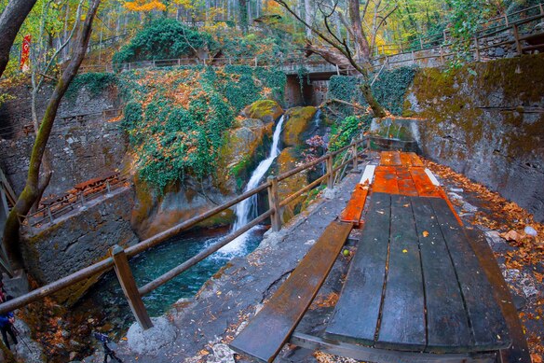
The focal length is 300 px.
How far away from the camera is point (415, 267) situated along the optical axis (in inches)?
78.4

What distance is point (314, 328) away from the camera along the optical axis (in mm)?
2301

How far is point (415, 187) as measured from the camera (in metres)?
3.88

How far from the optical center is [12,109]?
16.3 meters

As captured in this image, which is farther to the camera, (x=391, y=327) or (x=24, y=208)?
(x=24, y=208)

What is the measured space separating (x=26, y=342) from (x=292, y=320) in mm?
7628

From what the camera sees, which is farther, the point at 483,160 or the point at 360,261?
the point at 483,160

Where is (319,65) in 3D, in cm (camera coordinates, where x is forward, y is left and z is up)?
(2029, -321, 789)

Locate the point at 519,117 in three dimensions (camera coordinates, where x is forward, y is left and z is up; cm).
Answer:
(472, -394, 102)

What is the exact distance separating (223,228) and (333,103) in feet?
30.0

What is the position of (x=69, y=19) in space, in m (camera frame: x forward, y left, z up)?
(19.99, 13.55, 10.84)

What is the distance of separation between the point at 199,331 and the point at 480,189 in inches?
225

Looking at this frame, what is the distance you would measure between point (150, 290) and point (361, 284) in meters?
1.59

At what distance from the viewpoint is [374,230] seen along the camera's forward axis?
257cm

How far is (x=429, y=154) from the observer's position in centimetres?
829

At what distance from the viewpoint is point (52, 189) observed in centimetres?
1449

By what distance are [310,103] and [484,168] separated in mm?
18567

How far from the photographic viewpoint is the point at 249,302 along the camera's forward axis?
9.19 feet

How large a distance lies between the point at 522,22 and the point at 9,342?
37.2 ft

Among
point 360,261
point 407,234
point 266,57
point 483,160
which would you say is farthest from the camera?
point 266,57

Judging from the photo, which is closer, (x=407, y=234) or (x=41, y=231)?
(x=407, y=234)

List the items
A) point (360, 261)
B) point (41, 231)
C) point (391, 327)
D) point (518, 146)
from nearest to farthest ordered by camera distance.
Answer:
point (391, 327) → point (360, 261) → point (518, 146) → point (41, 231)

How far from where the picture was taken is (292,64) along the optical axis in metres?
20.3
